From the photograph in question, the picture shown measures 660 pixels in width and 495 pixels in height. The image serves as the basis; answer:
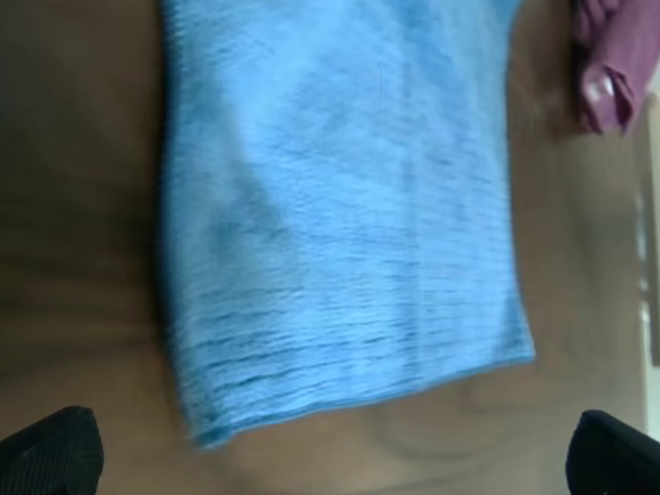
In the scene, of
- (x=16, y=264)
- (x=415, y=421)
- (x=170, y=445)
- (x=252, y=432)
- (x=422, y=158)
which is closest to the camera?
(x=16, y=264)

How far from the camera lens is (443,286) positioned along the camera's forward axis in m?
0.290

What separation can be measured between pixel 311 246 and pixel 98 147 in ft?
0.295

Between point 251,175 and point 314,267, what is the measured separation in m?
0.046

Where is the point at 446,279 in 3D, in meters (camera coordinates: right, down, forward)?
(0.067, 0.019, 0.294)

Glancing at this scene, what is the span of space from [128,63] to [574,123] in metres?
0.542

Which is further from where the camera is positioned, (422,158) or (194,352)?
(422,158)

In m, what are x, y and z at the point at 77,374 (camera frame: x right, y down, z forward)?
(-0.065, 0.032, 0.130)

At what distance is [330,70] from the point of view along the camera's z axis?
8.69 inches

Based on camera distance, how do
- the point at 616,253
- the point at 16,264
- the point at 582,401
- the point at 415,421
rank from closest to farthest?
1. the point at 16,264
2. the point at 415,421
3. the point at 582,401
4. the point at 616,253

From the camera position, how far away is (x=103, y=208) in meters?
0.138

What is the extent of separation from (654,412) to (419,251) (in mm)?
929

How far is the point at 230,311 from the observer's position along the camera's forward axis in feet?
0.553

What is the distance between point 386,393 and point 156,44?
16.9cm

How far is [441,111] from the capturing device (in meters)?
0.304

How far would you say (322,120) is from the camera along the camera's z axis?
214 millimetres

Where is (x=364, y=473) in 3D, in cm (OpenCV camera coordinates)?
(1.5, 9.9, 22.3)

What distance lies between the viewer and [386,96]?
0.839 feet

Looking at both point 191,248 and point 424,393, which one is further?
point 424,393

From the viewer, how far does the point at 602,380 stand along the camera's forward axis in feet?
2.007

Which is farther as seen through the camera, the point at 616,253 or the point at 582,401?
the point at 616,253

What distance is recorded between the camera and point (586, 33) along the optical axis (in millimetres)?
573

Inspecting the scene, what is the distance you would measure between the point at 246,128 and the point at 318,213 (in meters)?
0.047
